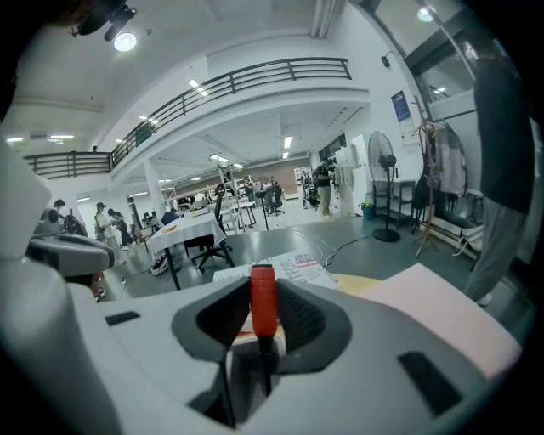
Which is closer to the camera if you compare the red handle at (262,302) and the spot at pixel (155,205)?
The red handle at (262,302)
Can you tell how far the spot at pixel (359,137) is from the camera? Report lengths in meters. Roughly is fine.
1.99 meters
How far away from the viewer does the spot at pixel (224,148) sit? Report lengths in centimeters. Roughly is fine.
392 centimeters
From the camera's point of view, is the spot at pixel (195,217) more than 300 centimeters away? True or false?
False
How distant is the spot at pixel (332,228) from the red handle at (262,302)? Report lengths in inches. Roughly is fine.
99 inches
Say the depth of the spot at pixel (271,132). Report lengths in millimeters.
3470 millimeters
